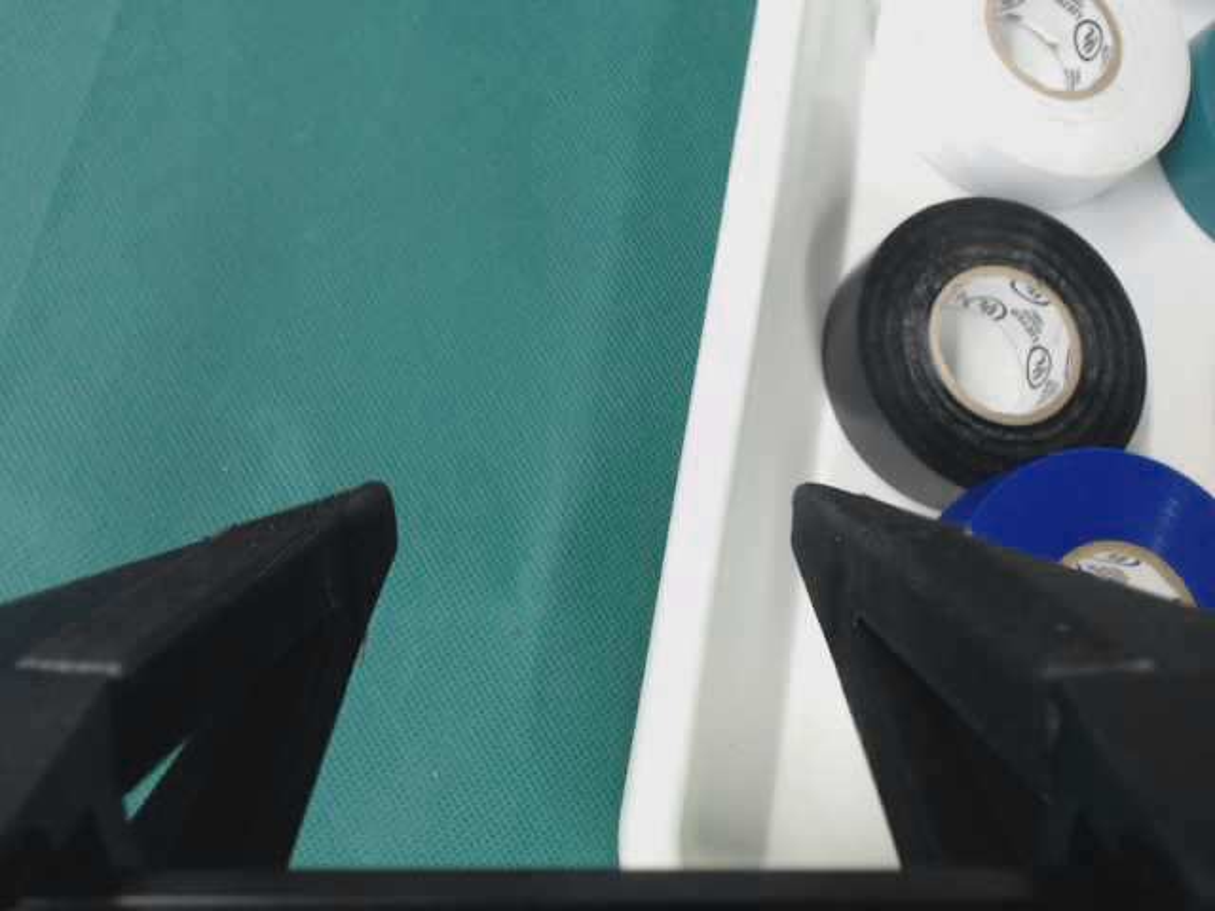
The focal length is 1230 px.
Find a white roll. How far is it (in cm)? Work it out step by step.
Location: (1035, 99)
Edges: (902, 104), (1185, 104)
Span in the image = 1185 - 902 = 283 px
Physical span ~ 6.8 cm
Depth = focal length * physical span / span in the image = 1230 * 6.8 / 283 = 29.6 cm
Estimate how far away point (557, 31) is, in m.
0.289
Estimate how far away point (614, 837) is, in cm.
24.9
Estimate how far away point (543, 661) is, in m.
0.254
